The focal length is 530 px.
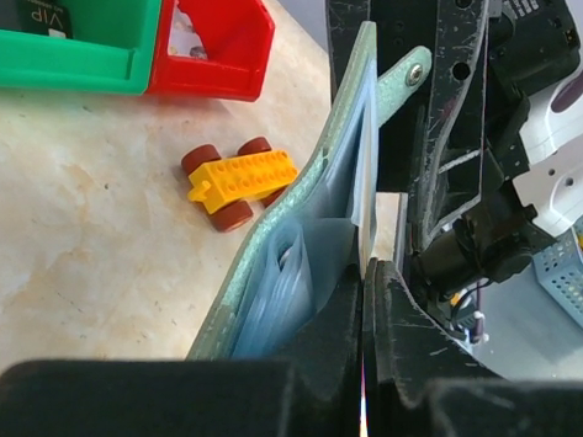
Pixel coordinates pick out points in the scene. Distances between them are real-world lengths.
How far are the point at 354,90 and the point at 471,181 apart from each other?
0.130 meters

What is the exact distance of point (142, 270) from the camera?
34.1cm

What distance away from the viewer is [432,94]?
21.8 centimetres

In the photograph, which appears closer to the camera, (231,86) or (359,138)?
(359,138)

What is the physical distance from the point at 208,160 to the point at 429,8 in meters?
0.213

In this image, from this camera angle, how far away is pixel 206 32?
0.490 metres

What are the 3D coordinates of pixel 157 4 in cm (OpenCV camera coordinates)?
(-8.5, -13.8, 35.4)

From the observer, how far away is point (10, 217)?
0.993 ft

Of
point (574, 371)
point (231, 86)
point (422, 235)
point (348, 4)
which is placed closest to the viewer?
point (422, 235)

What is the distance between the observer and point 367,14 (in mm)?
235

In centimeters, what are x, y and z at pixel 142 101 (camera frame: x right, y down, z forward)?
(-10.9, -8.8, 41.5)

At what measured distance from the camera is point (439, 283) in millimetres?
547

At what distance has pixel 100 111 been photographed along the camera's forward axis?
38.2 cm

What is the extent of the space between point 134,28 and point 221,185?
0.378 feet

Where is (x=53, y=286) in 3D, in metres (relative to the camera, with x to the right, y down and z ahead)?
(-0.122, 0.035, 0.299)

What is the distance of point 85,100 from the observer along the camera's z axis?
0.378 meters

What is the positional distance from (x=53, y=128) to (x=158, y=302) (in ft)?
0.410

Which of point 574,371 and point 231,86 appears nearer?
point 231,86

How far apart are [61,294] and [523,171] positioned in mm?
309

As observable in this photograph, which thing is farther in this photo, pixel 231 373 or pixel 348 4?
pixel 348 4

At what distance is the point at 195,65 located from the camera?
40.9cm

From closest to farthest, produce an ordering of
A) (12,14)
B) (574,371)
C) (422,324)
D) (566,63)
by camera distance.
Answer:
(422,324) → (566,63) → (12,14) → (574,371)

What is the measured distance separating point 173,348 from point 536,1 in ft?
0.959
